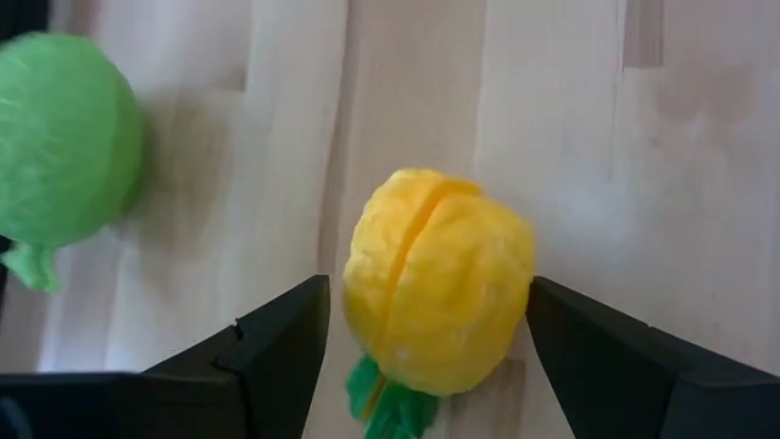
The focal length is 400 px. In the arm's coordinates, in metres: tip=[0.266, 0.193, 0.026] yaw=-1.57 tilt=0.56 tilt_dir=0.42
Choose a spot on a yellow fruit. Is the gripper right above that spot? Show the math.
Yellow fruit: at (367, 261)
Where the gripper would land: (429, 291)
Error right in the image ≈ -0.013 m
Error up in the image ≈ 0.007 m
Image right, in the arm's axes = (cos(yaw), sin(yaw)) = (cos(-1.57), sin(-1.57)) = (0.001, -1.000)
Image up, in the arm's axes = (-sin(yaw), cos(yaw)) = (1.000, 0.001)
Move = error right × image right + error up × image up = -0.013 × (0.001, -1.000) + 0.007 × (1.000, 0.001) = (0.007, 0.013) m
Target = tip + move = (0.266, 0.193) + (0.007, 0.013) = (0.273, 0.206) m
Length of the move = √(0.007² + 0.013²) = 0.015 m
Lined up (within 0.02 m)? 0.015 < 0.02, so yes
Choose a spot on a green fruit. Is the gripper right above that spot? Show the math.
Green fruit: at (65, 140)
Where the gripper would land: (429, 291)
Error right in the image ≈ -0.105 m
Error up in the image ≈ 0.044 m
Image right, in the arm's axes = (cos(yaw), sin(yaw)) = (cos(-1.57), sin(-1.57)) = (0.001, -1.000)
Image up, in the arm's axes = (-sin(yaw), cos(yaw)) = (1.000, 0.001)
Move = error right × image right + error up × image up = -0.105 × (0.001, -1.000) + 0.044 × (1.000, 0.001) = (0.044, 0.105) m
Target = tip + move = (0.266, 0.193) + (0.044, 0.105) = (0.310, 0.298) m
Length of the move = √(0.044² + 0.105²) = 0.114 m
Lined up (within 0.02 m)? 0.114 ≥ 0.02, so no
